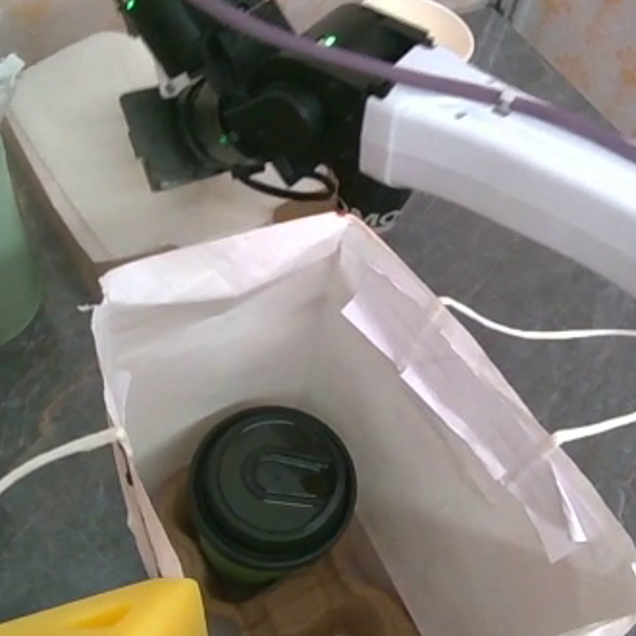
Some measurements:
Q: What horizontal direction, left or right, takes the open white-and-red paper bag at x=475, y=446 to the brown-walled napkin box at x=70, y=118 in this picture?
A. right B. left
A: B.
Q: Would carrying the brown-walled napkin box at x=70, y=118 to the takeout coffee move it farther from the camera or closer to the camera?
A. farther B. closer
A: B.
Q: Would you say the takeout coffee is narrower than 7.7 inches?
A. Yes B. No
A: A.
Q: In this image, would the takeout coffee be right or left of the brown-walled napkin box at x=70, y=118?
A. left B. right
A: B.
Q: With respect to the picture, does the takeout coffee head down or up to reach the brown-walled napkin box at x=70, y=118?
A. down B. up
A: B.
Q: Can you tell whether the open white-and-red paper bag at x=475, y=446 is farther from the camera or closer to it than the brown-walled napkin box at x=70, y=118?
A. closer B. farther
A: A.
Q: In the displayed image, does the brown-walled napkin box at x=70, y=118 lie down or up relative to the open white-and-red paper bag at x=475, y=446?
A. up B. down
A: A.
